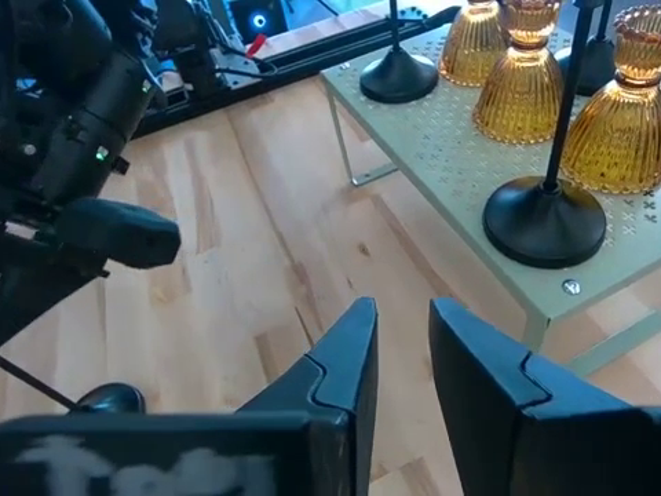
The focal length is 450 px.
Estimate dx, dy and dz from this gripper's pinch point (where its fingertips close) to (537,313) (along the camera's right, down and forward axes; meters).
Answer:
(0.088, 0.016, 0.117)

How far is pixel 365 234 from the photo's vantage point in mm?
466

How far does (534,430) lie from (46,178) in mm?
297

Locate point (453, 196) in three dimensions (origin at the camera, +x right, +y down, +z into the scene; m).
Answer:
(0.081, -0.034, 0.286)

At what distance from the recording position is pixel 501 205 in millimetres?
257

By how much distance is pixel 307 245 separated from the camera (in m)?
0.472

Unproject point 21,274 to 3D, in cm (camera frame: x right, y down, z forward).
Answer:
(-17.6, 1.5, 27.1)

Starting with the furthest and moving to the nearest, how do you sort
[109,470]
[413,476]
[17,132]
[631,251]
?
1. [413,476]
2. [17,132]
3. [631,251]
4. [109,470]

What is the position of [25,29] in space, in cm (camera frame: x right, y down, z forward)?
(-15.6, -11.2, 24.2)

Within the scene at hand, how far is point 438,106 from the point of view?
35.5 cm

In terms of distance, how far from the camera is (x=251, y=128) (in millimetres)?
640

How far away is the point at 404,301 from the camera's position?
1.321ft

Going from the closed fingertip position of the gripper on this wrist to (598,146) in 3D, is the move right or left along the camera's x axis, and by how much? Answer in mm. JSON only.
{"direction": "right", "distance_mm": 143}

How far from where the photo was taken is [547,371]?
6.7 cm

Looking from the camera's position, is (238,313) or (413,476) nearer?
(413,476)

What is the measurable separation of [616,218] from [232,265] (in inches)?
13.94

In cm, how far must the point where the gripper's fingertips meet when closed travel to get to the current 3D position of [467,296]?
30.3

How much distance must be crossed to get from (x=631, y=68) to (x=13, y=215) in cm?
35.6

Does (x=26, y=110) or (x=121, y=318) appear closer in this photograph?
(x=26, y=110)

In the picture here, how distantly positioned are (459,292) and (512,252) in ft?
0.520

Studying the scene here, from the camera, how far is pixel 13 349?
0.460 metres

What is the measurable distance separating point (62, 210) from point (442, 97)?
0.281m

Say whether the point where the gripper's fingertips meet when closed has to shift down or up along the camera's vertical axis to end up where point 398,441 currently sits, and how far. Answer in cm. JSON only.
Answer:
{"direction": "down", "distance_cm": 12.4}

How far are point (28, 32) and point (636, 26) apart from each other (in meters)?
0.314

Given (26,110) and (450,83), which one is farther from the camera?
(450,83)

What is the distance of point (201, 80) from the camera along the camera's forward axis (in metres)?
0.668

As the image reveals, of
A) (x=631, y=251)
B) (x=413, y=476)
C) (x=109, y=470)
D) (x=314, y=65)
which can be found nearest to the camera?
(x=109, y=470)
